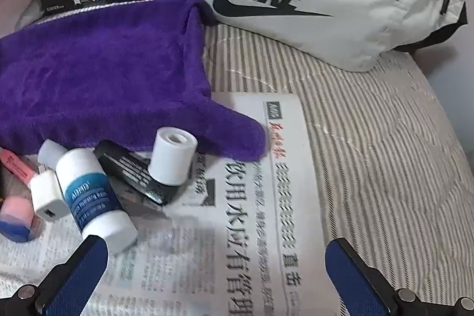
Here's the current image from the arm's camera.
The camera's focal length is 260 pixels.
**If this photo were printed on thin paper and viewed from the front, which side would the black flat case located at <137, 175> be on, left or right?**
Left

**Someone directly behind the camera, looking where it looks, wants to face the black flat case located at <137, 175>. Should they turn right or left?**
Left

